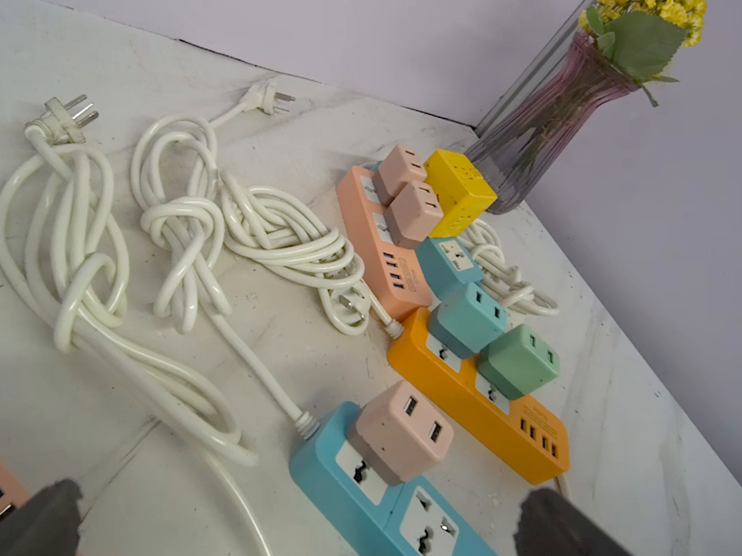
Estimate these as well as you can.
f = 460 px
Operator: Tell me if the pale-pink plug would slide into a 9 centimeters opening without touching the sides. Answer in JSON.
Robot: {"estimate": true}
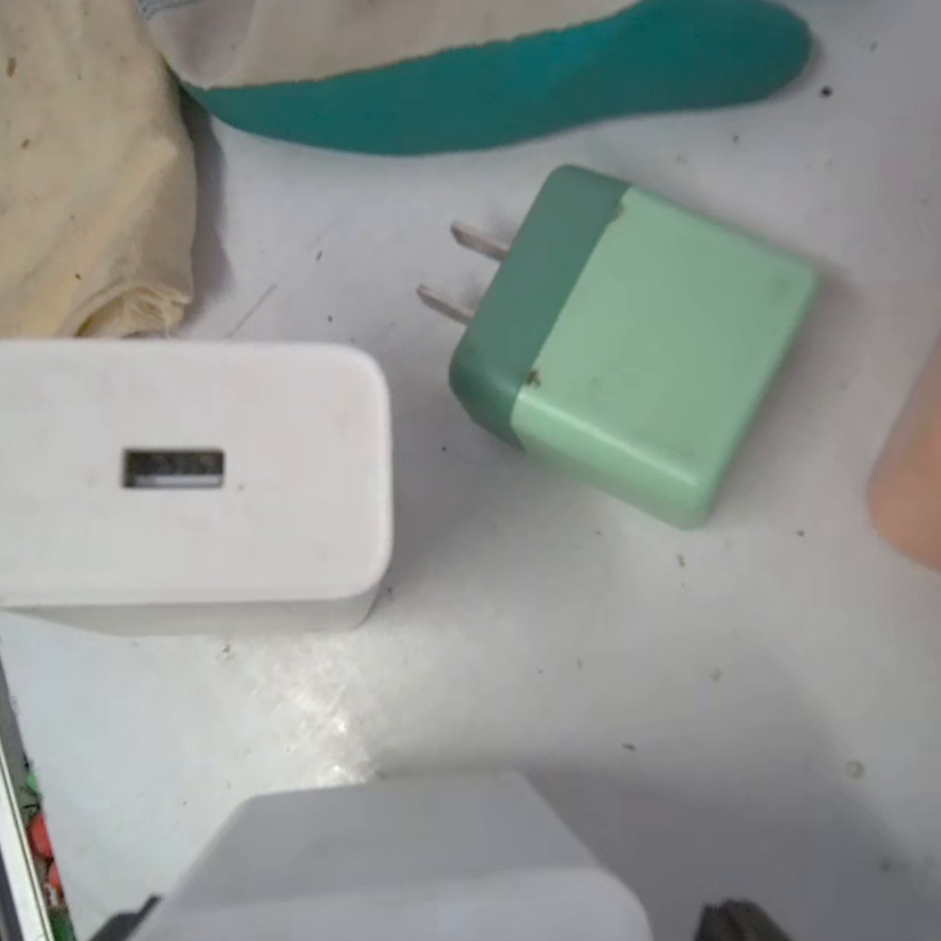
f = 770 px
Operator: Tell me if the green charger seen at 636,346 would slide into a 2.1 centimeters opening without touching the sides. Answer in JSON.
Robot: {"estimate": false}
